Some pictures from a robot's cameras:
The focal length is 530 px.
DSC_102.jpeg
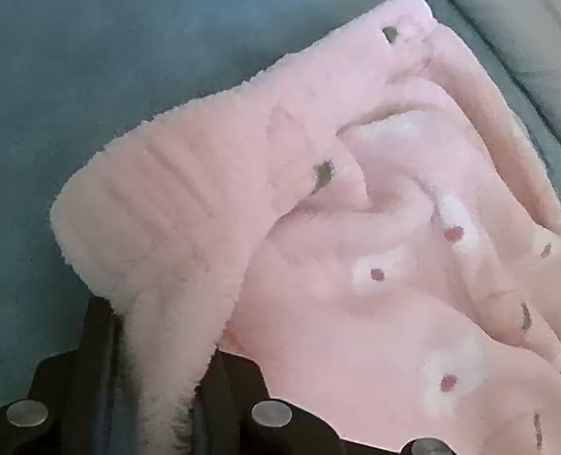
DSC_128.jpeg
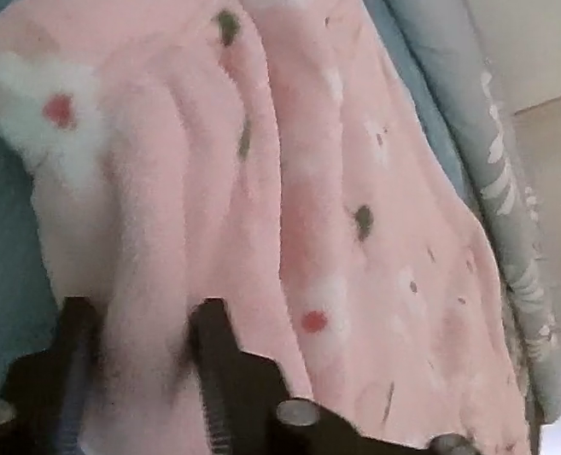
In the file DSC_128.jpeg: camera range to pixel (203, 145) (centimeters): 13.8
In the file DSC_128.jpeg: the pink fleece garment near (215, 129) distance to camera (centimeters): 14.2
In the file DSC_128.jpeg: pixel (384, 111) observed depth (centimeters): 33.0
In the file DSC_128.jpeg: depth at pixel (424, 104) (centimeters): 58.1
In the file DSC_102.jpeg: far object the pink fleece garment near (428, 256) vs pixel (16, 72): pink fleece garment near (428, 256)
